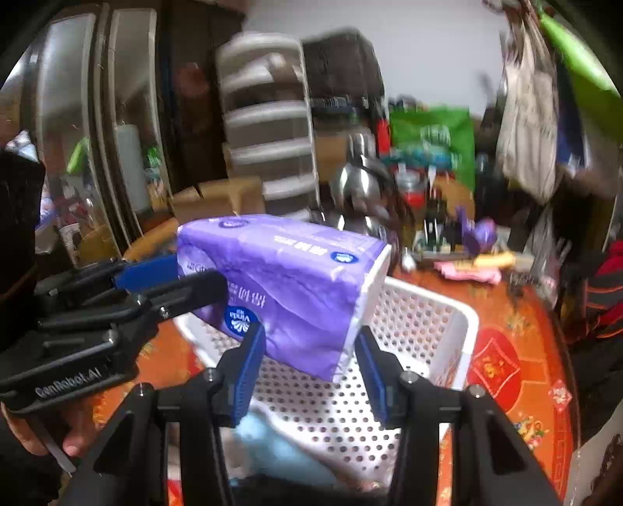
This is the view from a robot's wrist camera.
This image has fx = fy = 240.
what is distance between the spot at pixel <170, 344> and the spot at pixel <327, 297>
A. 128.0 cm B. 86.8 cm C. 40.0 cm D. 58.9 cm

C.

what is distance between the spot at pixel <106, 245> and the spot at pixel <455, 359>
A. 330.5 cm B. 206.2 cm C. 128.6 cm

C.

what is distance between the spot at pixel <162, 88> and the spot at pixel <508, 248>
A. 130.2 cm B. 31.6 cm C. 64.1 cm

A.

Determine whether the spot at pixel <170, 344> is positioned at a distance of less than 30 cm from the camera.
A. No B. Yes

A.

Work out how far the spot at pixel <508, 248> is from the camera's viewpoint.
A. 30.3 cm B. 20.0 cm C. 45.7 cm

C.

